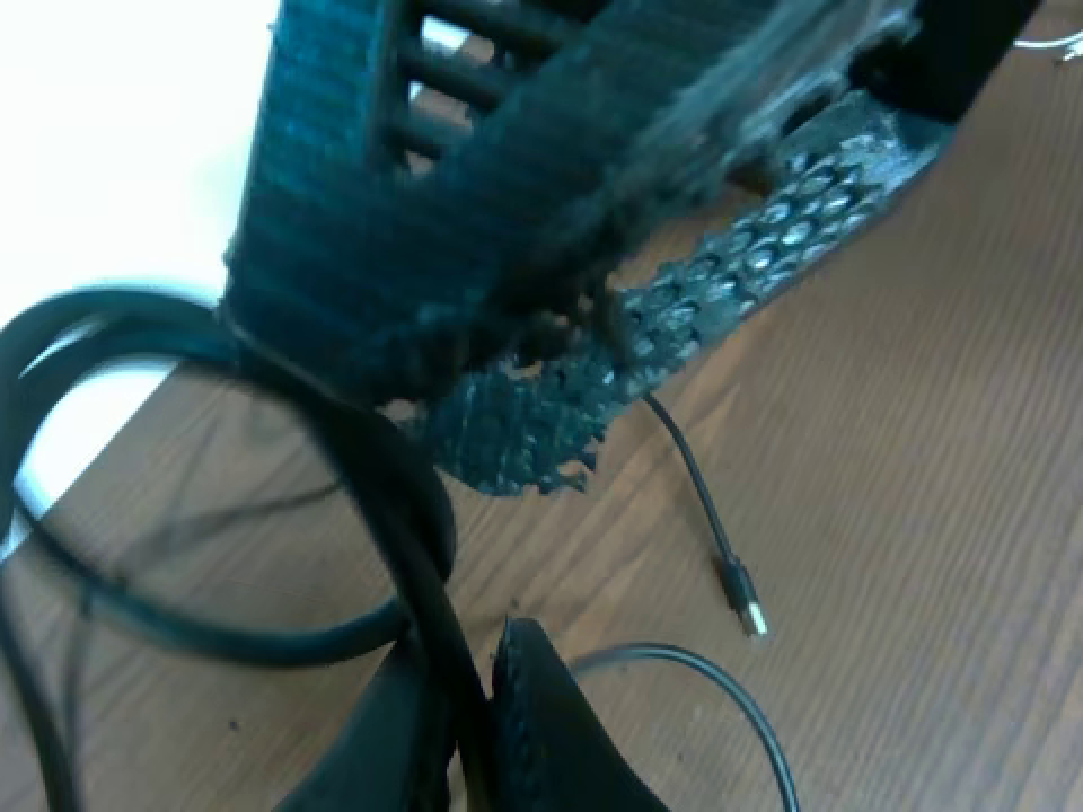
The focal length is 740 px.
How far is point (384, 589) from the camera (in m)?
0.385
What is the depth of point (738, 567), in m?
0.340
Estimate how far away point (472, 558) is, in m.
0.381
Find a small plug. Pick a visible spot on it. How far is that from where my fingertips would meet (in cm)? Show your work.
Where the fingertips would meet: pixel (468, 666), depth ~ 9.5 cm
Small plug: pixel (736, 585), depth ~ 33.6 cm
Ahead = object depth - fingertip depth = 33.6 - 9.5 = 24.1 cm
Right of the fingertips ~ 12.1 cm
Down from the fingertips ~ 4.8 cm
Distance = sqrt(ahead**2 + right**2 + down**2) = sqrt(24.1**2 + 12.1**2 + 4.8**2) = 27.4 cm
